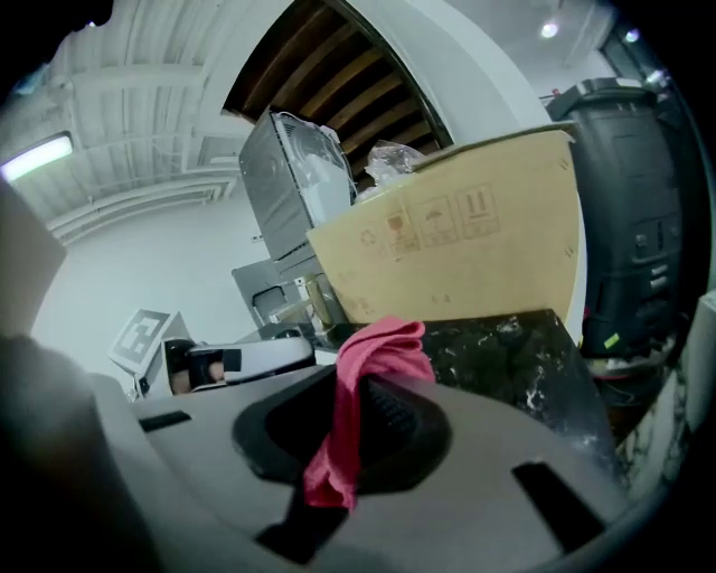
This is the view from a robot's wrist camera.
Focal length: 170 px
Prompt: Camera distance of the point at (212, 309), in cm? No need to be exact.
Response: around 184cm

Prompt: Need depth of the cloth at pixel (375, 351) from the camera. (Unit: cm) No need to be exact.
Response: around 10cm

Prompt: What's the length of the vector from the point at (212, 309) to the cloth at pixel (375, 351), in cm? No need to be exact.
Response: around 252cm

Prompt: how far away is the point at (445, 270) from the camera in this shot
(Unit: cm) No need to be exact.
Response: around 25cm

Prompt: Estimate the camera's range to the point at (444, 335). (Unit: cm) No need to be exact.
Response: around 26cm

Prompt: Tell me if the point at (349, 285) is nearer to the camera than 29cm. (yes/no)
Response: no

